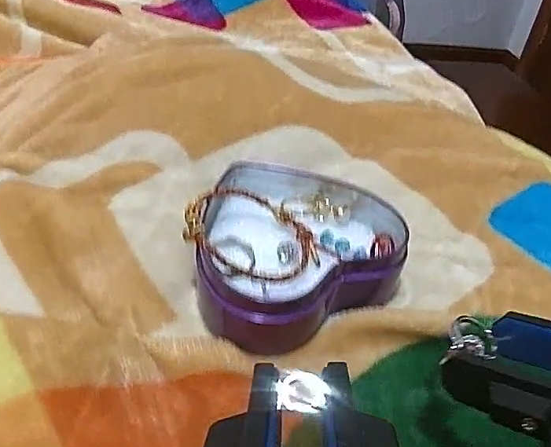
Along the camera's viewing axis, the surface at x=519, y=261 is 26 cm out.
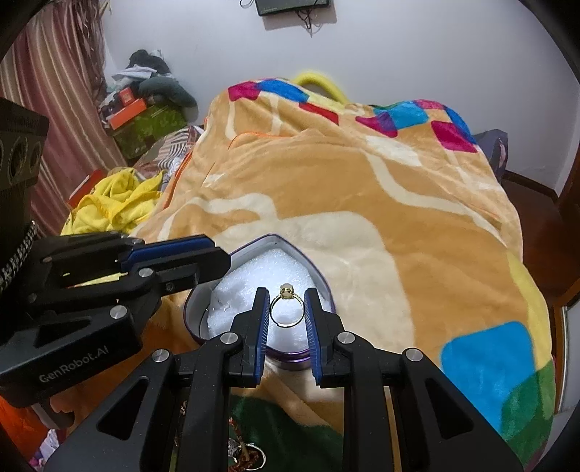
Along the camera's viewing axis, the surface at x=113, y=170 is 83 cm out.
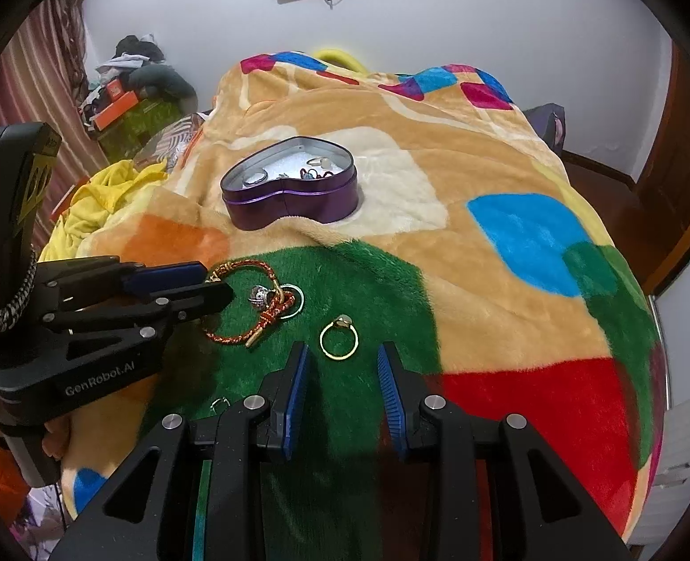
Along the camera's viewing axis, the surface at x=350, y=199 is 19 cm out.
